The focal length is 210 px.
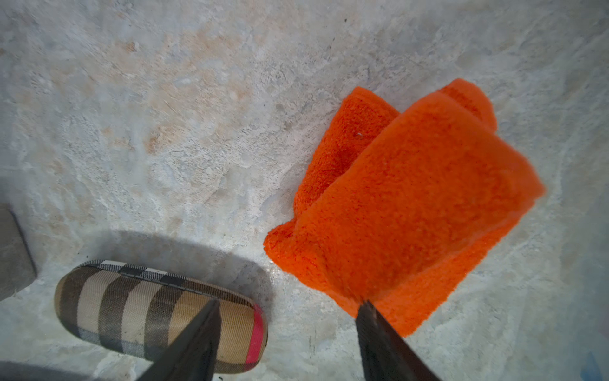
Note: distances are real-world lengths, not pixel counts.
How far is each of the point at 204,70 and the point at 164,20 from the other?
40 millimetres

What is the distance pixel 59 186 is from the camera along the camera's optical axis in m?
0.173

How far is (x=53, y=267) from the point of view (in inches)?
7.38

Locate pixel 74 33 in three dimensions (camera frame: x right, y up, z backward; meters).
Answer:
(-0.154, 0.104, -0.151)

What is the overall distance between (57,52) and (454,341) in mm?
398

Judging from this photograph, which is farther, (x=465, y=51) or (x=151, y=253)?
(x=151, y=253)

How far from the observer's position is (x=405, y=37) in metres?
0.150

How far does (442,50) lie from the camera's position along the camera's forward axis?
0.497 feet

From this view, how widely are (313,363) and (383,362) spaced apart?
17.4cm

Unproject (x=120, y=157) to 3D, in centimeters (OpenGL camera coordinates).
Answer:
(-13.5, 2.4, -16.8)

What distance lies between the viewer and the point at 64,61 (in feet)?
0.508

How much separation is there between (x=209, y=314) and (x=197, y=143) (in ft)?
0.401

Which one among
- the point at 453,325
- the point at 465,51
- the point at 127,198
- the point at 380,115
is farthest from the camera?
the point at 453,325

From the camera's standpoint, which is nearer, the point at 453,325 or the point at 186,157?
the point at 186,157

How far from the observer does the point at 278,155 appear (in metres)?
0.167

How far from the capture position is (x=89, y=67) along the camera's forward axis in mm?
155

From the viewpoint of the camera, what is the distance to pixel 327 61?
15.4 centimetres

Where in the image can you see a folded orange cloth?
(411, 197)
